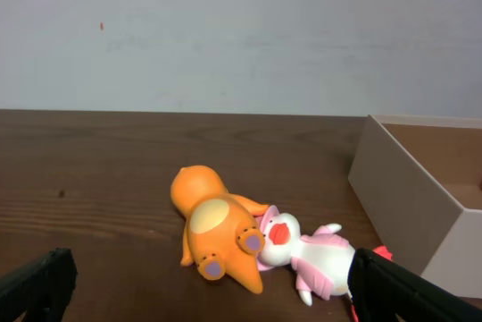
After img = np.flipud(img), which side of the orange toy located at (224, 240) is the white duck toy located at (319, 254) on, left or right? right
Sliding the white duck toy located at (319, 254) straight sideways out of the frame, which way is the longer trip, right or left? left
